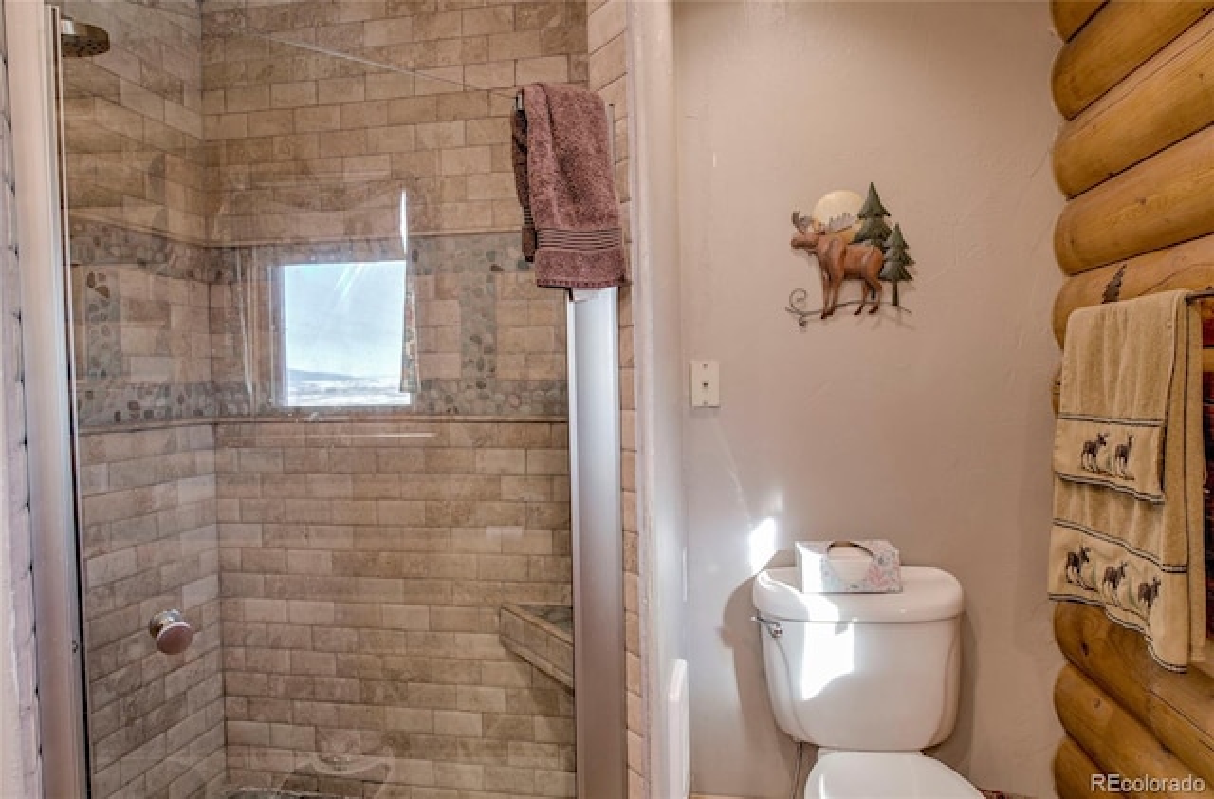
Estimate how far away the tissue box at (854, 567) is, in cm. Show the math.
Edge pixels: (795, 566), (900, 564)
Real size ≈ 25.5 cm
Size in pixels = √((900 − 795)² + (566 − 564)²) = 105 px
Focal length ≈ 720 px
Depth = focal length × real size ÷ size in pixels = 720 × 25.5 ÷ 105 = 174.9 cm
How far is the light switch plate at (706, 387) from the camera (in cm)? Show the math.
Edge pixels: (704, 360), (705, 408)
Real size ≈ 12.9 cm
Size in pixels = √((705 − 704)² + (408 − 360)²) = 48 px
Depth = focal length × real size ÷ size in pixels = 720 × 12.9 ÷ 48 = 193.5 cm
